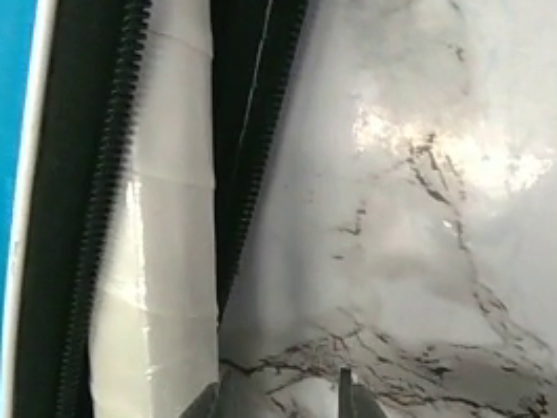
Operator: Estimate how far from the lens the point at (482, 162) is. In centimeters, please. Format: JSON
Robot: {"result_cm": 14.7}
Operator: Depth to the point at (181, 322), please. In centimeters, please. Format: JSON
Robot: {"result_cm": 15.3}
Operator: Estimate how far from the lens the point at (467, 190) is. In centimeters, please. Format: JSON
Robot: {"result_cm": 15.0}
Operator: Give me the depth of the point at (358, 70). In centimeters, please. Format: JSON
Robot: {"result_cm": 15.7}
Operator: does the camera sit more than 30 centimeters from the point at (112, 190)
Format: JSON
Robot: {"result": false}
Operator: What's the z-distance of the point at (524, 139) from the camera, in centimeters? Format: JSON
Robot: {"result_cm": 14.2}
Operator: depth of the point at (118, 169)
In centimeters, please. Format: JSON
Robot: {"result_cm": 14.2}
